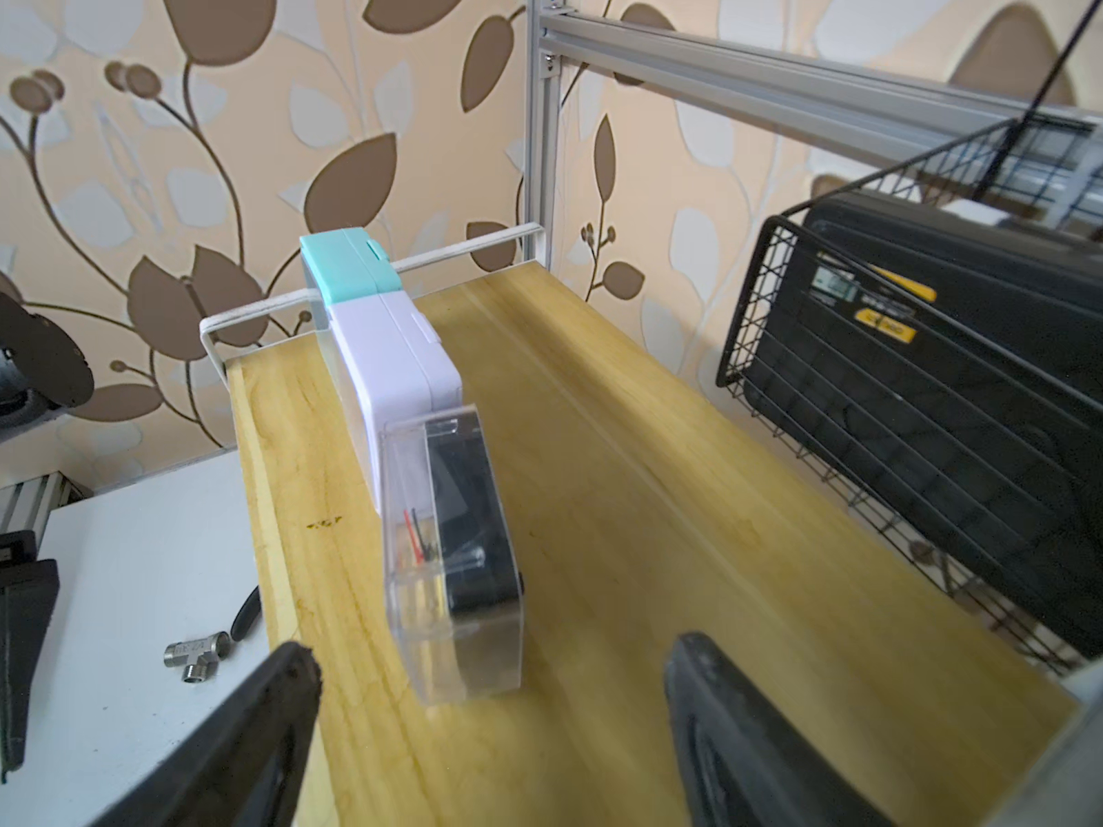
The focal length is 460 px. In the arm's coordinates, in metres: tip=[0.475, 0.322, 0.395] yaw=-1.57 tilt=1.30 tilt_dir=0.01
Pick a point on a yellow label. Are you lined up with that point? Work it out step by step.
Yellow label: at (866, 317)
Where the gripper would land if lowered vertically: (491, 745)
Error right in the image ≈ 0.134 m
Error up in the image ≈ 0.105 m
Image right, in the arm's axes = (cos(yaw), sin(yaw)) = (cos(-1.57), sin(-1.57)) = (0.001, -1.000)
Image up, in the arm's axes = (-sin(yaw), cos(yaw)) = (1.000, 0.001)
Move = error right × image right + error up × image up = 0.134 × (0.001, -1.000) + 0.105 × (1.000, 0.001) = (0.105, -0.134) m
Target = tip + move = (0.475, 0.322) + (0.105, -0.134) = (0.580, 0.188) m
Length of the move = √(0.105² + (-0.134)²) = 0.170 m
Lined up (within 0.02 m)? 0.170 ≥ 0.02, so no
